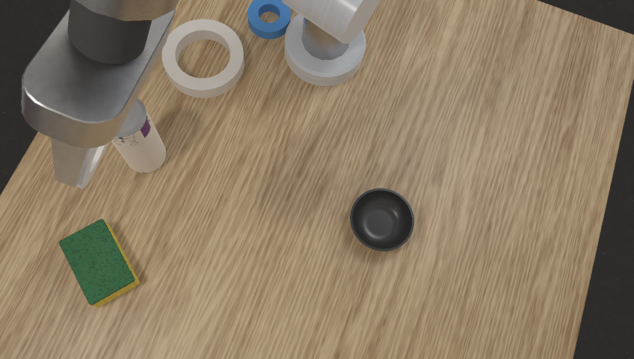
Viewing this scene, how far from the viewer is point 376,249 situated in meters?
0.736

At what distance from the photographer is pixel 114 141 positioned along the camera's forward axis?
66.9cm

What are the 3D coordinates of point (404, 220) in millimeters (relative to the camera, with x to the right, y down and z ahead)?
(116, 54, 762)

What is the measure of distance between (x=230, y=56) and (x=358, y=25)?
195 mm

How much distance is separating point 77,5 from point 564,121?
721 millimetres

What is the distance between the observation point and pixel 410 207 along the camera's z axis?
0.756m

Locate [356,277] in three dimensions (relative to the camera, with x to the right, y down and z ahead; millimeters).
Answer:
(52, 126, 746)

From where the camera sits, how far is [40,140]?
77.4 centimetres

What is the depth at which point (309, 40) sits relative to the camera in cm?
77.6

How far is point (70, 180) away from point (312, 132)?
439mm

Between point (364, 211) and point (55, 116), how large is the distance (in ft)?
1.669

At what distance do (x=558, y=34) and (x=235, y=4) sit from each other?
49.3cm

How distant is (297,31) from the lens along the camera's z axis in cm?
81.3

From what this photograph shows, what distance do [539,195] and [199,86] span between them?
491 mm

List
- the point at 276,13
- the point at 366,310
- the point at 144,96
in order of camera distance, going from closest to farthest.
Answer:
the point at 366,310 < the point at 144,96 < the point at 276,13

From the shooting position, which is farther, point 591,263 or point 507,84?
point 507,84

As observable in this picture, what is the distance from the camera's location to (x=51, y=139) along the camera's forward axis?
1.191 ft

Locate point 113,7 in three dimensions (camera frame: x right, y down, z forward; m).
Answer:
(-0.099, -0.084, 0.282)

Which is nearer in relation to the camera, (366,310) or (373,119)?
(366,310)

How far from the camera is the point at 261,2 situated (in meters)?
0.842

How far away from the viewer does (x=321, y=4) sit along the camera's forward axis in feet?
2.228

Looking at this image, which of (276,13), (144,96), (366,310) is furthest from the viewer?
(276,13)
